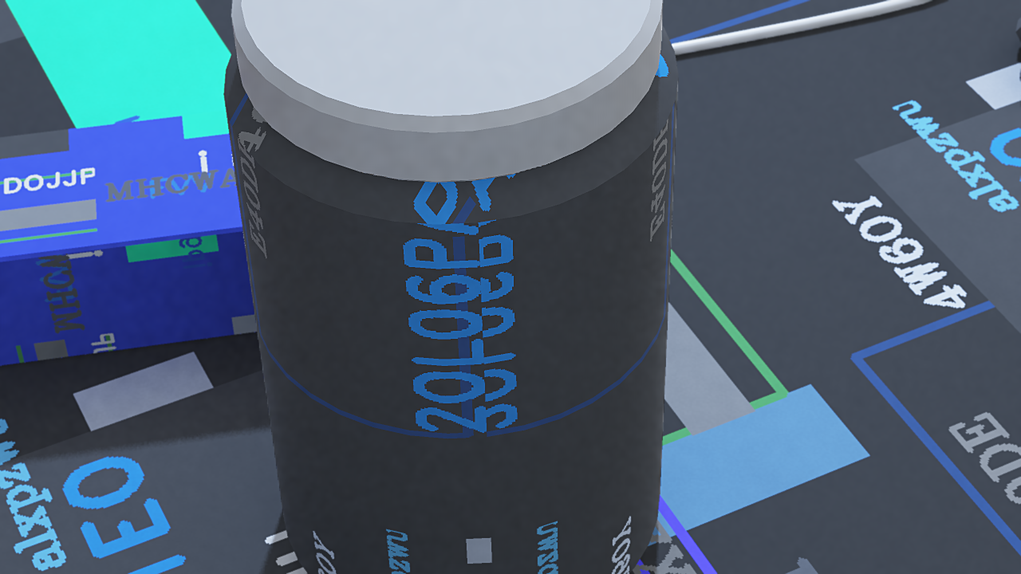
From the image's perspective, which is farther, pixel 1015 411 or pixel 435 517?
pixel 1015 411

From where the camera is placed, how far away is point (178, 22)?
63.4 cm

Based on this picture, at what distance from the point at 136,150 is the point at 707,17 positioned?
183mm

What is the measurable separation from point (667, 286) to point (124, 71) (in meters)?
0.239

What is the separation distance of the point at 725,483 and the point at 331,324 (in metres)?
0.133

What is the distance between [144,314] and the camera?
529mm

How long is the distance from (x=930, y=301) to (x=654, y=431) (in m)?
0.118

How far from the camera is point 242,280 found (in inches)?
20.72

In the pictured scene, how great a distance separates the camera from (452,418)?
16.27 inches

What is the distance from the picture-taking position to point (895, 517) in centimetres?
49.3

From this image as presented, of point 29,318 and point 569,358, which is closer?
point 569,358

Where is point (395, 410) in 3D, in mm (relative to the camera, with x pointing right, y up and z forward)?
(-22, -24, 414)

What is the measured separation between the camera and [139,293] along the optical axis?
1.719 feet

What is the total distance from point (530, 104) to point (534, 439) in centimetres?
7.9

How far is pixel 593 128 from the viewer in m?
0.381

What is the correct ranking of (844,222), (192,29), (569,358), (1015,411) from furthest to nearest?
(192,29) > (844,222) > (1015,411) > (569,358)

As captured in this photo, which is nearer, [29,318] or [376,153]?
[376,153]

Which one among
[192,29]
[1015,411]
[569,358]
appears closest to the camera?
[569,358]

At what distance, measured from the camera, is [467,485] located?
427 millimetres

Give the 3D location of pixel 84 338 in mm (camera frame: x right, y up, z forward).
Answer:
(-105, -13, 531)

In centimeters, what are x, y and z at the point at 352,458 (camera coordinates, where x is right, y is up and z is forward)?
(-3.2, -3.4, 43.0)

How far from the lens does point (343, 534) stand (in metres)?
0.450

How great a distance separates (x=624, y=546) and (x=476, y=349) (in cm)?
8.4
